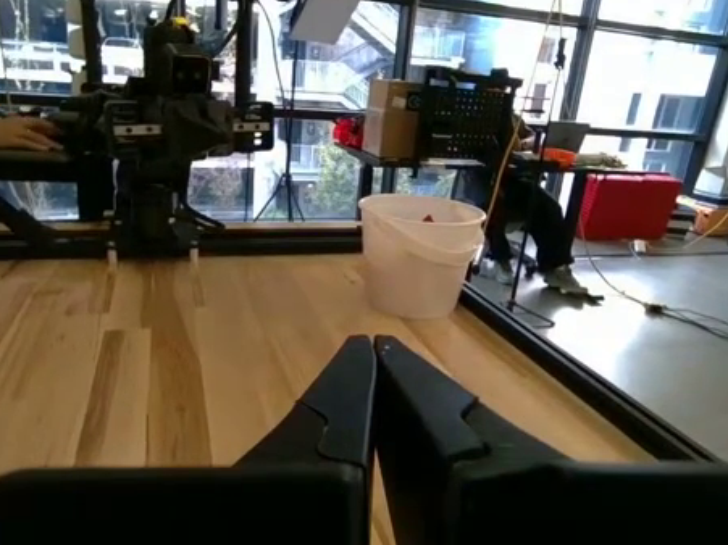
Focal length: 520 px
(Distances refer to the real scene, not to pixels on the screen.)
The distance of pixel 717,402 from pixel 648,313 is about 3.0 ft.
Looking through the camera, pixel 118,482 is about 0.1 ft away.
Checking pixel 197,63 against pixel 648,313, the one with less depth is pixel 197,63.
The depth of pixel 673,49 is 14.9 ft.
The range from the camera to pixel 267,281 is 2.2 ft.
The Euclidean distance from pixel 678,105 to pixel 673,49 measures 1.6 ft.
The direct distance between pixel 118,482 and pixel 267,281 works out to 2.1 ft.
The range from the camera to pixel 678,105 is 15.5 ft.
